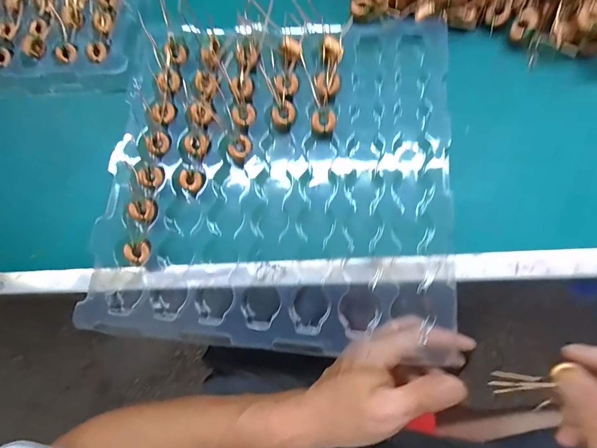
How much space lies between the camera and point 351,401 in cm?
25.2

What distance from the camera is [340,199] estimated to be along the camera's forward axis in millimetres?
268

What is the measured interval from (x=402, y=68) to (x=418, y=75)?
0.61 inches

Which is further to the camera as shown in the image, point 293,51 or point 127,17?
point 127,17

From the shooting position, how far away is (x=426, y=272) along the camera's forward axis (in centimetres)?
25.4

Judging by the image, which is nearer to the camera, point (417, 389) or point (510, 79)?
point (417, 389)

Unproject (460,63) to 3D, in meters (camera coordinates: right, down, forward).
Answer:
(0.148, -0.147, 0.299)

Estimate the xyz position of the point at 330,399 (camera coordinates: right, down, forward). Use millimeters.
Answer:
(25, 140, 262)

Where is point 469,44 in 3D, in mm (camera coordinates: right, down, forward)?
(157, -165, 300)

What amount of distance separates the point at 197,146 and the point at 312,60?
0.133 metres

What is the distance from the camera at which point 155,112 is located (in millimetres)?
302

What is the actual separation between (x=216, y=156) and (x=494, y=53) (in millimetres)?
269

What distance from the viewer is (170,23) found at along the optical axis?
0.316 m

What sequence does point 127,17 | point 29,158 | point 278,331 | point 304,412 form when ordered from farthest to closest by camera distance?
1. point 29,158
2. point 127,17
3. point 304,412
4. point 278,331

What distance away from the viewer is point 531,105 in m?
0.289

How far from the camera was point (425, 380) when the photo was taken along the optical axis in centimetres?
24.6

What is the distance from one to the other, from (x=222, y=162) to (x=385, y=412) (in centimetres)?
23.8

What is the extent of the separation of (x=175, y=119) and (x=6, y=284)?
21.4 centimetres

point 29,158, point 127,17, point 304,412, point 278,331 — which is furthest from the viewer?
point 29,158

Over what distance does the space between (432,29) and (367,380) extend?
0.307 m

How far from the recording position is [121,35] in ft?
1.077

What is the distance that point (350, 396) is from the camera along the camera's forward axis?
0.834 ft

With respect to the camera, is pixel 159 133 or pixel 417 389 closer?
pixel 417 389
